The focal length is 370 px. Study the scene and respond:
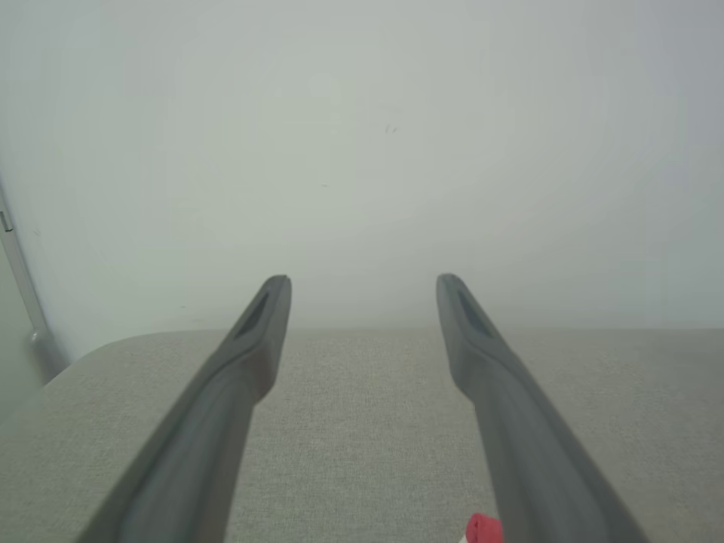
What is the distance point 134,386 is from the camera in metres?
0.392

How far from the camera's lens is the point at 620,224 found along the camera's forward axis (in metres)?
0.624

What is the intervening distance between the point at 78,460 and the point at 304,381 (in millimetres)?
195

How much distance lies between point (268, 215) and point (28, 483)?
17.40 inches

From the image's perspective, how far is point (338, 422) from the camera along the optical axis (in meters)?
0.333

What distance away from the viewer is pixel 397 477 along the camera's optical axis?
28.1 centimetres

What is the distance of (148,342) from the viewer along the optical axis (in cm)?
49.2

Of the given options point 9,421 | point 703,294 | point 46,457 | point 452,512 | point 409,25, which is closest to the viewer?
point 452,512

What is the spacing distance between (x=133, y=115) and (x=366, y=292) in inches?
18.43

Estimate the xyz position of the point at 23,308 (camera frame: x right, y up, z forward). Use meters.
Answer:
(-0.608, -0.066, 0.671)

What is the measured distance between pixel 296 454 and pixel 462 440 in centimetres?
13.6

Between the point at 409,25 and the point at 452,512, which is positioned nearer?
the point at 452,512

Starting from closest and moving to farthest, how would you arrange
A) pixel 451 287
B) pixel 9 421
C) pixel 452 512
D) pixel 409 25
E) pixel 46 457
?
pixel 451 287, pixel 452 512, pixel 46 457, pixel 9 421, pixel 409 25

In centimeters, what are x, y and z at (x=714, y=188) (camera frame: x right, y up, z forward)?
(61.6, 14.4, 59.8)

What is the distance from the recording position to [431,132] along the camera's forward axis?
57.1 centimetres

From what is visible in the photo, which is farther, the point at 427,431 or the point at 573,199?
the point at 573,199

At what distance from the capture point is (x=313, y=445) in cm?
31.0

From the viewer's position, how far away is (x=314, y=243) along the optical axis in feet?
2.121

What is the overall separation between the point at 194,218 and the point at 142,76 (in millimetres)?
224

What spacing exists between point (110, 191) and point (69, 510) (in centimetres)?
51.0

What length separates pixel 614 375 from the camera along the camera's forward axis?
0.389 m

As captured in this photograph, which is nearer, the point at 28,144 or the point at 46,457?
the point at 46,457

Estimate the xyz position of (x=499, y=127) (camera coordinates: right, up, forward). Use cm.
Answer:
(21.7, 22.7, 56.6)
